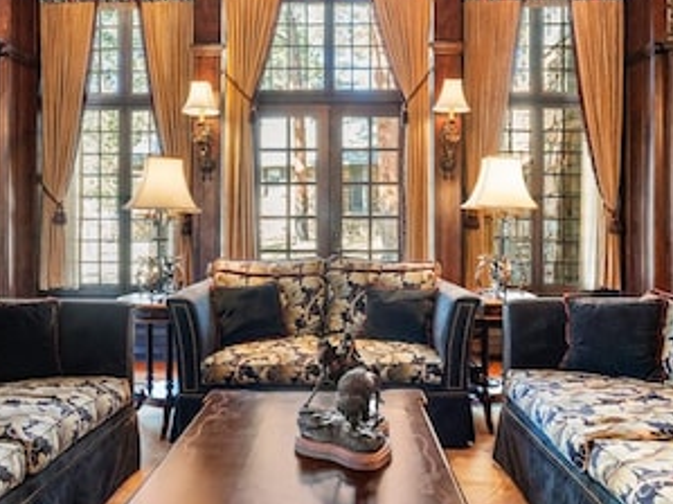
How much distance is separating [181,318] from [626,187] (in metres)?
3.47

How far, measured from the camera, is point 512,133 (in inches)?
218

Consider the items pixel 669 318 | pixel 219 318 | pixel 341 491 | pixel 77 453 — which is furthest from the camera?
pixel 219 318

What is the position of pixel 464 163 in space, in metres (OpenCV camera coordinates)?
(0.92, -0.64, 5.23)

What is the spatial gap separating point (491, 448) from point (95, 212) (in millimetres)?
3532

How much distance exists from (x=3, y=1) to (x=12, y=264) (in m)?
1.84

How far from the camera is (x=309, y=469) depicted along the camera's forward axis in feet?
6.63

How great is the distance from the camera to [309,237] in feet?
18.1

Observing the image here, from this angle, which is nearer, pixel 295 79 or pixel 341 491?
pixel 341 491

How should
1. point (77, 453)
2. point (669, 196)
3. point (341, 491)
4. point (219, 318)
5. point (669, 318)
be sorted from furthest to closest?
point (669, 196), point (219, 318), point (669, 318), point (77, 453), point (341, 491)

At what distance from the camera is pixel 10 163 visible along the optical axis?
16.6 ft

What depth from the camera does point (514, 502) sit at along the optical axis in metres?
2.96

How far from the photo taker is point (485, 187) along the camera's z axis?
4149 mm

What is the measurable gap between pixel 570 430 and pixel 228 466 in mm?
1149

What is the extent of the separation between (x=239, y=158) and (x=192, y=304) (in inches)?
75.6

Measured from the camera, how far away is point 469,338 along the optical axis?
3.56m

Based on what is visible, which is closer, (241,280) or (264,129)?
(241,280)

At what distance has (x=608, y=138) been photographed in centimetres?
532

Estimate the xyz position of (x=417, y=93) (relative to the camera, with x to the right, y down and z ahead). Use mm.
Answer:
(579, -1136, 5174)

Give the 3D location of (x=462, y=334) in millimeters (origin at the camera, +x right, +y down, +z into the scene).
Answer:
(611, 396, 3550)

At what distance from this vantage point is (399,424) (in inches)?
96.6

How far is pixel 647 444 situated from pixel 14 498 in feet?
6.23

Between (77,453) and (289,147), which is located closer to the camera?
(77,453)
